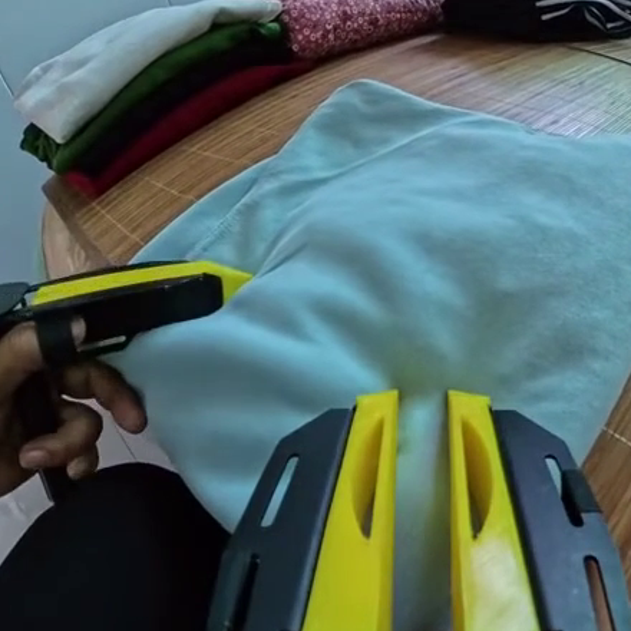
> I want to know how far the surface at (613, 129) is from the camera. (Unit: inches) Roughly is fine. Answer in a sentence.
Measured from the camera, the surface at (613, 129) is 12 inches away.
> How far would I have to move to get from the surface at (558, 532) to the surface at (598, 154) in a straight line? (Unit: inches) Roughly is fine. Answer in a sentence.
The estimated distance from the surface at (598, 154) to the surface at (558, 532) is 9 inches.
> please estimate depth for the surface at (479, 607)
(Unit: inches) Roughly is fine. Answer in a sentence.
The depth of the surface at (479, 607) is 2 inches.
> From this vantage point, how far off is the surface at (598, 154)? (Unit: inches) Roughly is fine. Answer in a sentence.
The camera is separated from the surface at (598, 154) by 8 inches.
> depth from camera for the surface at (225, 148)
(Unit: inches) Roughly is fine. Answer in a sentence.
The range from the camera to the surface at (225, 148) is 18 inches.
> Compute the depth of the surface at (558, 532) in camera coordinates. (Unit: inches) Roughly is fine. Answer in a sentence.
The z-distance from the camera to the surface at (558, 532) is 2 inches.
> Please tell me the depth of the surface at (301, 547) as seen from the camera. (Unit: inches) Roughly is fine. Answer in a sentence.
The camera is separated from the surface at (301, 547) by 3 inches.
